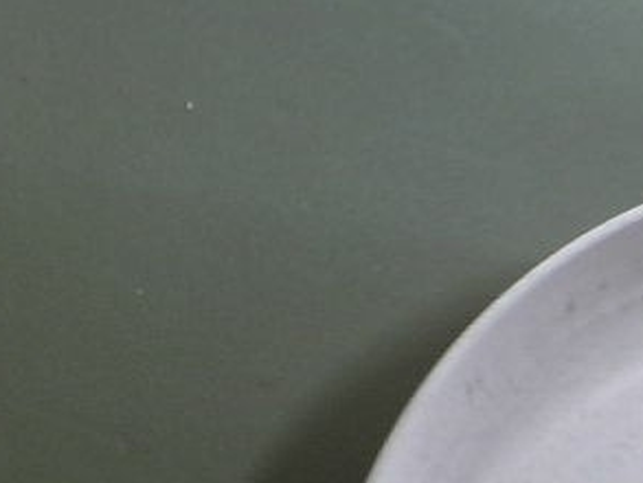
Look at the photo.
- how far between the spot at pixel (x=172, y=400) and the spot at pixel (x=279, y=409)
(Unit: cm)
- 2.4 centimeters
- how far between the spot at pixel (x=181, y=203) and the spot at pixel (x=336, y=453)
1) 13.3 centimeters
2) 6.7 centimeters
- 2
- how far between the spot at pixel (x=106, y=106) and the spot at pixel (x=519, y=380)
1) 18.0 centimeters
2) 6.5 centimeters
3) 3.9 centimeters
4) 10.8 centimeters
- 4
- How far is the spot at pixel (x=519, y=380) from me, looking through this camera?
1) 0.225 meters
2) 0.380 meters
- 1
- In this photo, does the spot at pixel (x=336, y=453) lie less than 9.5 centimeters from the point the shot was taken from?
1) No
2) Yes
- 1
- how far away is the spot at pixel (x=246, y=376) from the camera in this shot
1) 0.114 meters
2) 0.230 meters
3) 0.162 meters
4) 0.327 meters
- 2
